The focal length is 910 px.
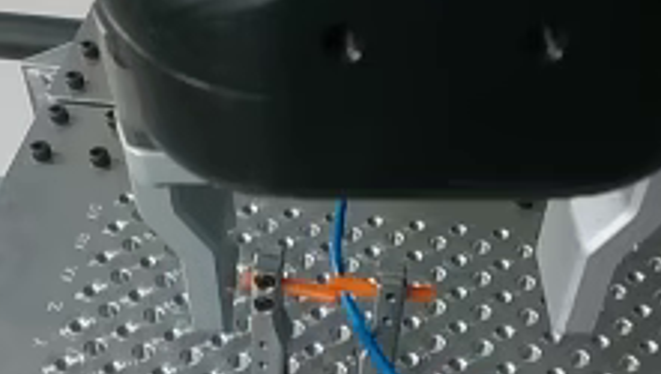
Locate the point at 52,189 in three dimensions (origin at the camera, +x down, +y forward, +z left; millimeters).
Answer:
(2, 439, 134)

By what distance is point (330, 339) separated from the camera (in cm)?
37.7

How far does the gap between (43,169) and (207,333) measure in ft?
0.448

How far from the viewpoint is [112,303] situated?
38.7cm

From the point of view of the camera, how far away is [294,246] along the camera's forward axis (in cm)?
41.6

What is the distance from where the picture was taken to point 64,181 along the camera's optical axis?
44.4 centimetres

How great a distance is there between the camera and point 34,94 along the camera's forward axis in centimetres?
55.3

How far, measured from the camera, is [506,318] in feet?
1.275

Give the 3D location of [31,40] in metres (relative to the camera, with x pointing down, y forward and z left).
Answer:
(-0.093, 0.589, 0.190)

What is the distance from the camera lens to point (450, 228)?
0.429 m

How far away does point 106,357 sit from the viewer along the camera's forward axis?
36.6 cm

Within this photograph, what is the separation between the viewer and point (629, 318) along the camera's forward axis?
39.1cm

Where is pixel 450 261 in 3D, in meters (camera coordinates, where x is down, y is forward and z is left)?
(0.034, 0.413, -0.055)

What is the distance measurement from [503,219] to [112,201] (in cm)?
18.7
